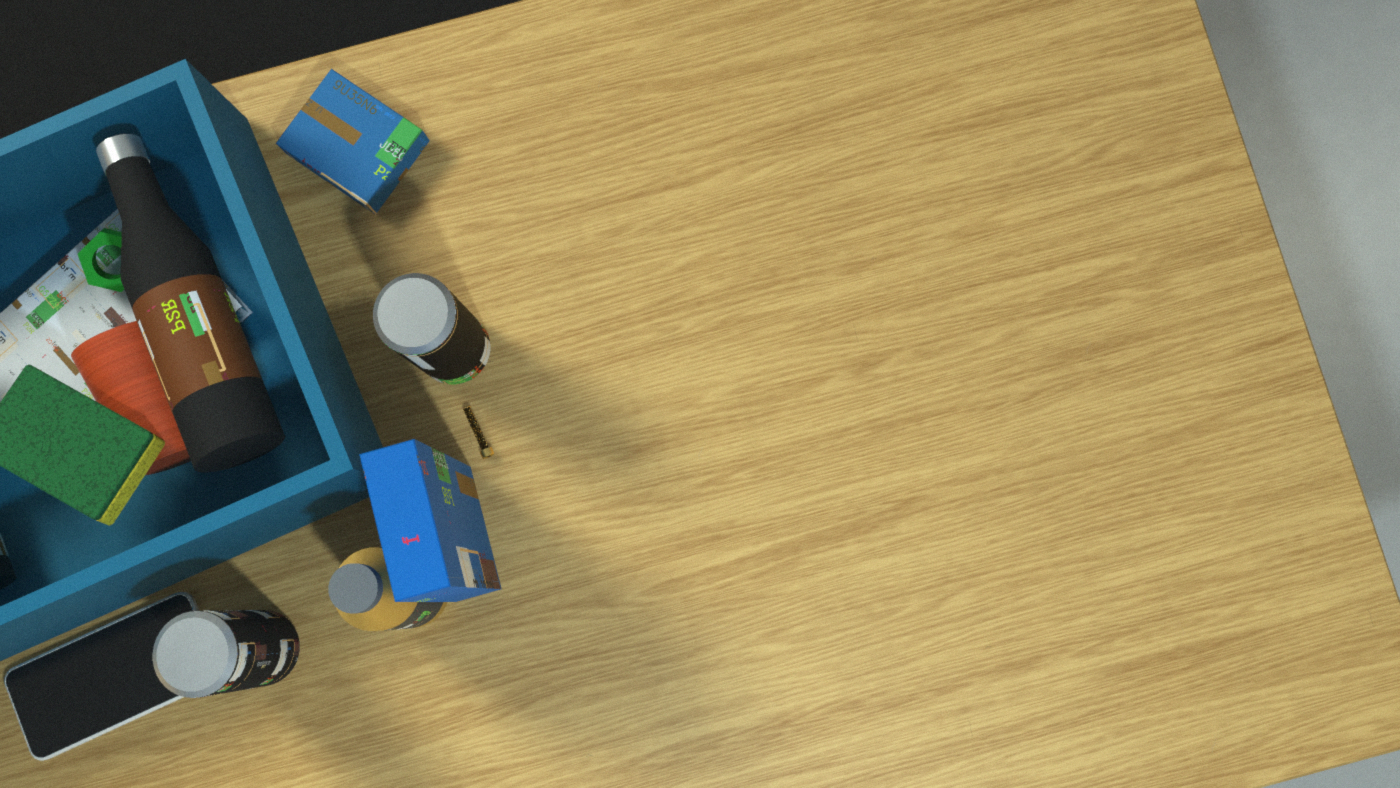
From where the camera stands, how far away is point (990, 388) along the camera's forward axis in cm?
102.7

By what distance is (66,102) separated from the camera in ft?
5.365

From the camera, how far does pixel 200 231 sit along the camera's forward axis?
1.060m

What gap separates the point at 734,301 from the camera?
1.042 metres

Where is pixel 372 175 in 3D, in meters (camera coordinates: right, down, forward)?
(-0.236, -0.158, 1.037)

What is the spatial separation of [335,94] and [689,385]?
0.334 meters

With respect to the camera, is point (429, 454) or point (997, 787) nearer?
point (429, 454)

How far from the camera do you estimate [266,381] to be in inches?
41.03

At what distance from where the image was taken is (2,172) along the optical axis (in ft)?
3.188

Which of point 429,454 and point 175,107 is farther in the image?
point 175,107

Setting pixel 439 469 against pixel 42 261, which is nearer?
pixel 439 469

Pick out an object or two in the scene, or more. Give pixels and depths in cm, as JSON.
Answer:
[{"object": "box", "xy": [429, 524], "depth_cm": 84.8}, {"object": "can", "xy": [224, 651], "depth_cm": 88.5}]

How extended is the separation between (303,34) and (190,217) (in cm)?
63.3

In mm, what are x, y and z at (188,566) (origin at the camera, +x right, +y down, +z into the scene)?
(-352, 119, 987)

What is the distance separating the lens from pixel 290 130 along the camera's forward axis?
1.044m

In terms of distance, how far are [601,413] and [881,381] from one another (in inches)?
7.97

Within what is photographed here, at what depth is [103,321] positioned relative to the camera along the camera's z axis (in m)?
1.029

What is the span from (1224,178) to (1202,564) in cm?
28.0
